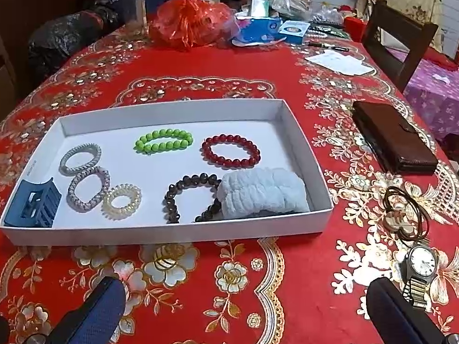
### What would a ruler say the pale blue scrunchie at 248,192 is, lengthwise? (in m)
0.081

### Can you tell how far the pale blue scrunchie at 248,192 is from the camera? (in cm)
24.3

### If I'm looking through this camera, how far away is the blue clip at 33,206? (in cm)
25.6

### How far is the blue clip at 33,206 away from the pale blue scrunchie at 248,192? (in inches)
9.2

